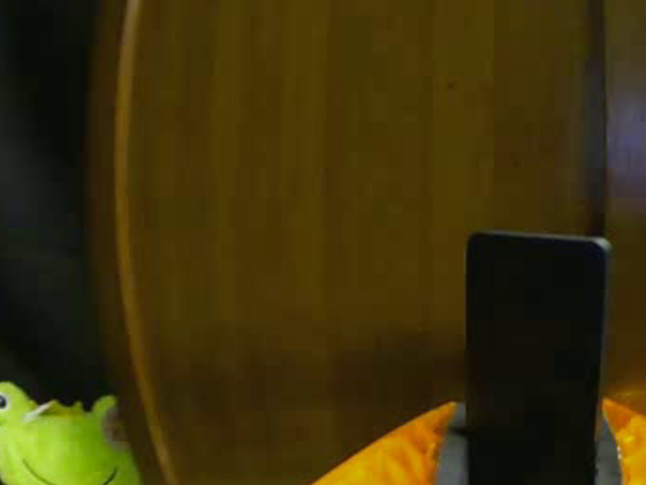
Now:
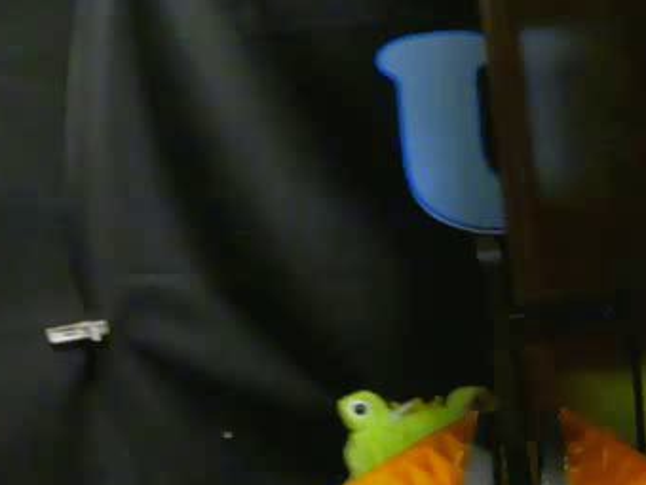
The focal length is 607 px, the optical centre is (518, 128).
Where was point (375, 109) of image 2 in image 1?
[74, 67]
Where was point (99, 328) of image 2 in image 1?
out of view
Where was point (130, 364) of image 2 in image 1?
out of view
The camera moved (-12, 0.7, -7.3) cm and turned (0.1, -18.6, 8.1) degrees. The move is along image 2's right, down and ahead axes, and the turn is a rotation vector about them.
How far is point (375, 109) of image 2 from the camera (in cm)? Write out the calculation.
Same point in image 1: (74, 67)
Lens distortion: too large to triangulate
Depth by eye ≈ 80.9 cm
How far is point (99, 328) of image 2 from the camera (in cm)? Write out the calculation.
Same point in image 1: out of view, so can't triangulate
Depth by eye ≈ 66.5 cm
